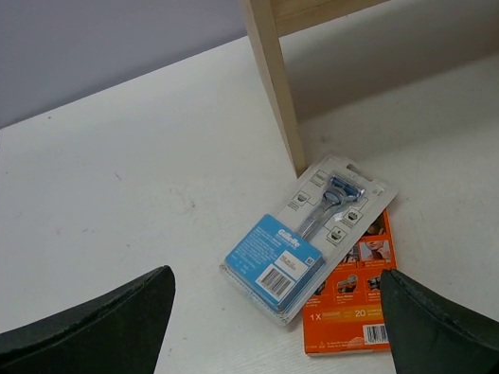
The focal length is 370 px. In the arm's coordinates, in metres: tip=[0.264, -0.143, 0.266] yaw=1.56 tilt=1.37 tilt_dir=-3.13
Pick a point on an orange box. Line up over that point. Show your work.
Orange box: pixel (342, 314)
Where the gripper would land: (326, 364)
Offset right in the image ≈ 0.020 m
Offset up in the image ≈ 0.042 m
Image right, in the arm's axes = (cos(yaw), sin(yaw)) = (cos(1.56), sin(1.56)) = (0.011, 1.000)
Image up, in the arm's axes = (-sin(yaw), cos(yaw)) = (-1.000, 0.011)
Move = offset right · image right + offset up · image up = 0.020 · (0.011, 1.000) + 0.042 · (-1.000, 0.011) = (-0.042, 0.020) m
New position = tip + move = (0.264, -0.143) + (-0.042, 0.020) = (0.222, -0.123) m
Distance to move = √((-0.042)² + 0.020²) = 0.047 m
Already lined up (within 0.02 m)? 0.047 ≥ 0.02, so no
